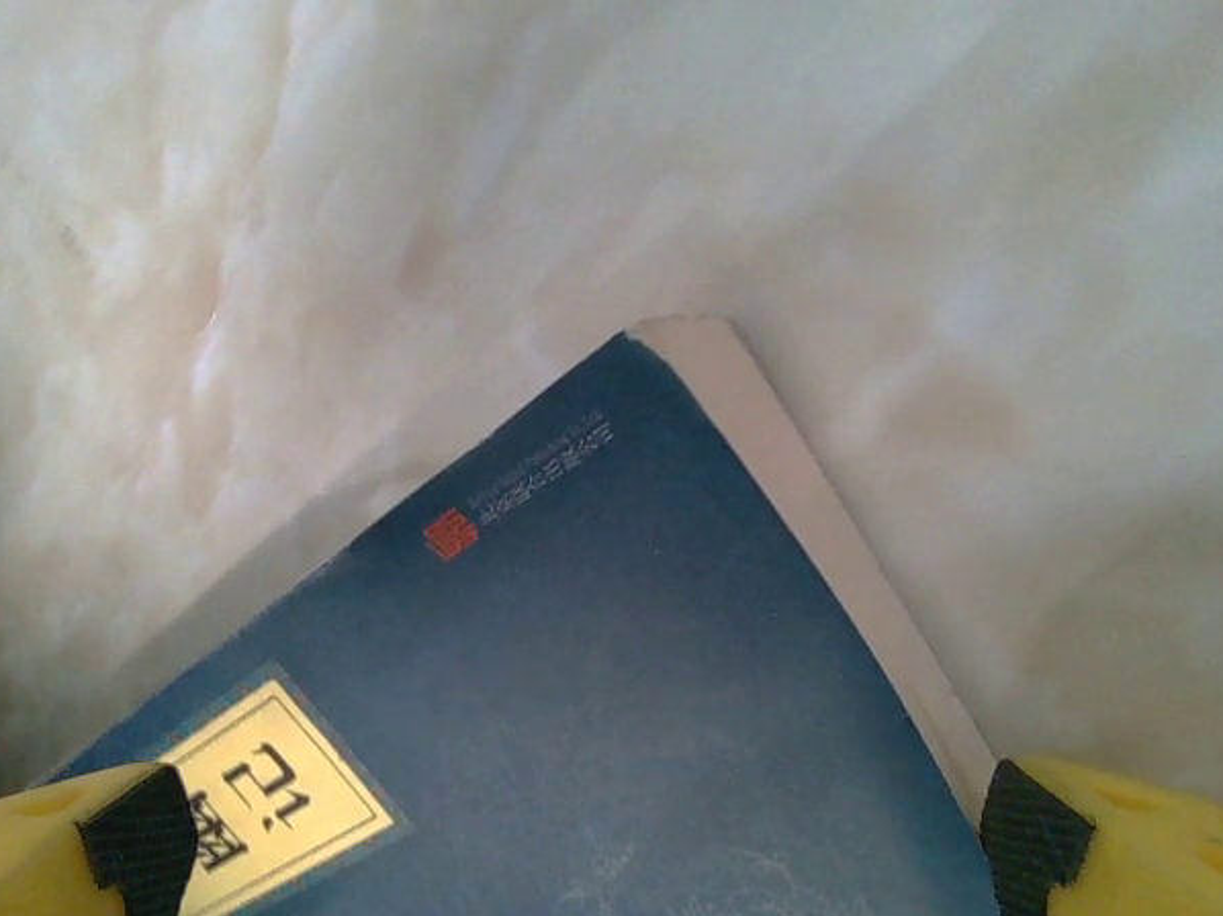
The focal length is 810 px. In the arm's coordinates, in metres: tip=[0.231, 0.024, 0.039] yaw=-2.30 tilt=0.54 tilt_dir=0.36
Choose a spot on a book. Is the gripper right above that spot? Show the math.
Book: pixel (610, 714)
Spot straight below the gripper: (633, 751)
Offset right in the picture ≈ -0.003 m
Offset up in the picture ≈ 0.004 m
Picture right, in the arm's axes = (cos(yaw), sin(yaw)) = (cos(-2.30), sin(-2.30)) = (-0.666, -0.746)
Picture up, in the arm's axes = (-sin(yaw), cos(yaw)) = (0.746, -0.666)
Move = offset right × picture right + offset up × picture up = -0.003 × (-0.666, -0.746) + 0.004 × (0.746, -0.666) = (0.005, 0.000) m
Goal = tip + move = (0.231, 0.024) + (0.005, 0.000) = (0.236, 0.024) m
Length of the move = √(0.005² + 0.000²) = 0.005 m
Lined up (within 0.02 m)? 0.005 < 0.02, so yes
